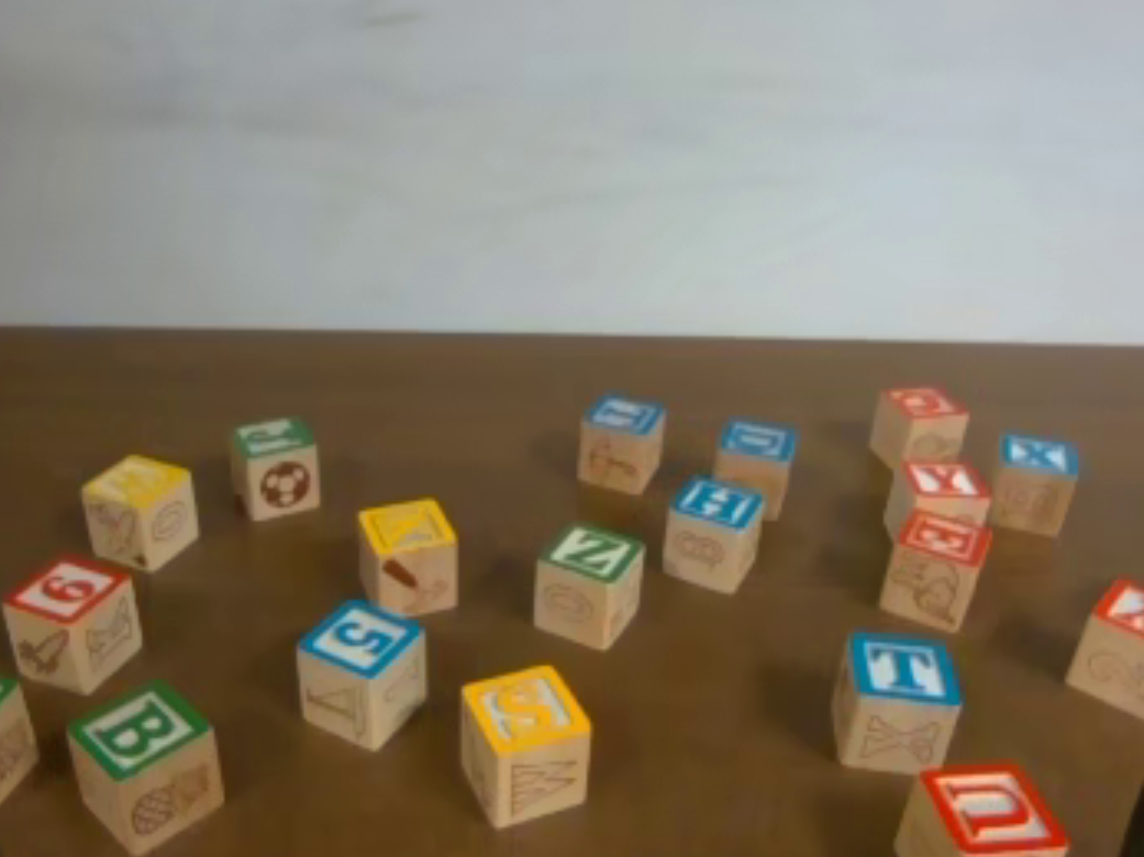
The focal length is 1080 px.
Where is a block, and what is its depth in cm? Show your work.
Position in the image: (519, 713)
Edges: (507, 677), (544, 811)
Size in the image = sqrt((544 - 507)^2 + (811 - 677)^2) = 139 px
Physical size ≈ 4.0 cm
Distance from the camera = focal length * physical size / size in the image = 1080 * 4.0 / 139 = 31.1 cm
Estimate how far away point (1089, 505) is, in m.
0.481
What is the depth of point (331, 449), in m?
0.502
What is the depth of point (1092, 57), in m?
0.556
